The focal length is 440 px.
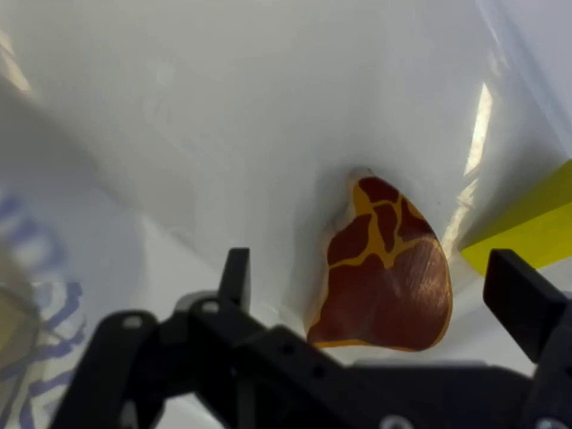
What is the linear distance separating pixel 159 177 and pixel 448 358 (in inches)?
6.78

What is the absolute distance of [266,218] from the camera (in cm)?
18.0

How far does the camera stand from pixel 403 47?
15.8 centimetres

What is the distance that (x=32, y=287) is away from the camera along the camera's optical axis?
15.3cm

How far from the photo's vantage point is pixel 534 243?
0.19 meters

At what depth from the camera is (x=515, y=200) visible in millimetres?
193

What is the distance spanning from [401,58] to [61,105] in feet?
0.40

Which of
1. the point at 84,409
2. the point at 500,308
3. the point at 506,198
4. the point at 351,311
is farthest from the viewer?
the point at 506,198

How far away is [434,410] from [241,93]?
11.8 cm

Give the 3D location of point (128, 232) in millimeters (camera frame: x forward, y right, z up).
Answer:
(174, -63, -7)

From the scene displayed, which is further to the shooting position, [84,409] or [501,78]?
[501,78]

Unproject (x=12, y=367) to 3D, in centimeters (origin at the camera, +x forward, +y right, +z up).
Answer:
(15.4, -9.6, -5.4)

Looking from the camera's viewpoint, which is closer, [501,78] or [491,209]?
[501,78]

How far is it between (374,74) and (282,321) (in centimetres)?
11.6

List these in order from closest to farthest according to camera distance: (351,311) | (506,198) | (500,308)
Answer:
(500,308) → (351,311) → (506,198)

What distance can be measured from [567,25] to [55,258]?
0.696 ft

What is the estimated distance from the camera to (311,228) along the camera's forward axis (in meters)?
0.18

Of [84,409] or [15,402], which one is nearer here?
[84,409]

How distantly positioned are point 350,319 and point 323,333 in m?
0.01

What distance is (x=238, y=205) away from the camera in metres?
0.18

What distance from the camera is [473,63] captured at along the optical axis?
0.16m

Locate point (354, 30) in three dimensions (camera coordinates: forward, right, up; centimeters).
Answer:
(15.3, 2.4, 6.4)

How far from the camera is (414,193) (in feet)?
0.61
